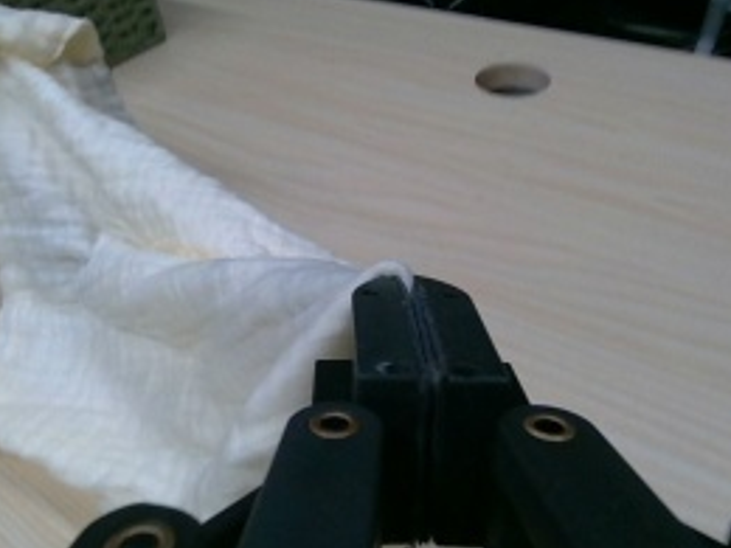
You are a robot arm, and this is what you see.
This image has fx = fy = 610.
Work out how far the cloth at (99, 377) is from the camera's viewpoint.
23.1 cm
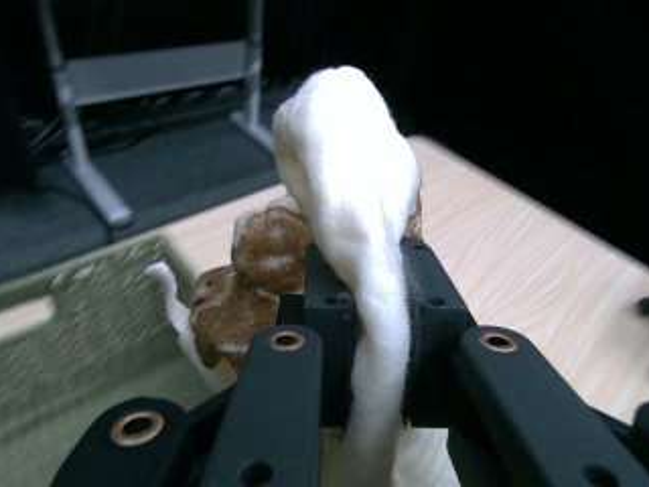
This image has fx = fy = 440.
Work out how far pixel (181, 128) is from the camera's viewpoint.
195.3 cm
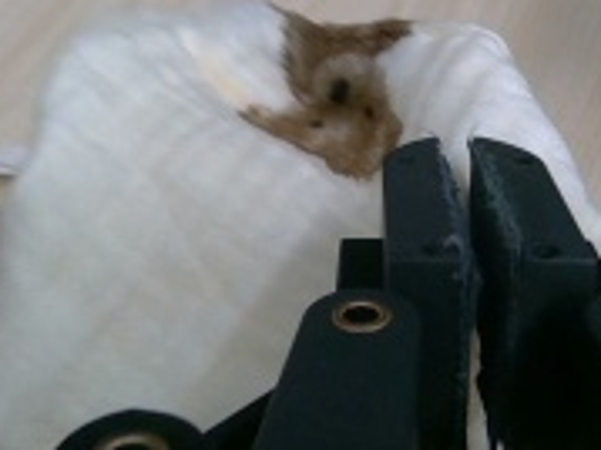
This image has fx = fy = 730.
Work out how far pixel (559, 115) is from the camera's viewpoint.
21.9 cm
